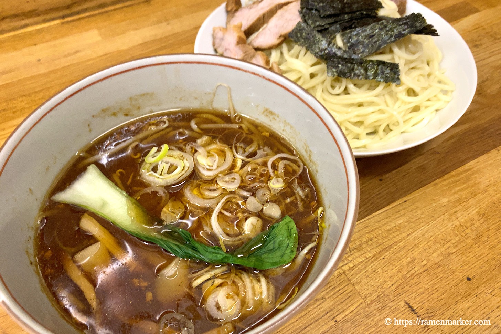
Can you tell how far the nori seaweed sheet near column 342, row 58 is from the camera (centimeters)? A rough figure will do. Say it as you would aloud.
thirty-three centimetres
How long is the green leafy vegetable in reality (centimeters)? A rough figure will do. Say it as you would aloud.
twelve centimetres
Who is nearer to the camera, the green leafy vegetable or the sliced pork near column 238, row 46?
the green leafy vegetable
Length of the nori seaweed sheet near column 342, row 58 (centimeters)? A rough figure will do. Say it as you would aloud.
nine centimetres
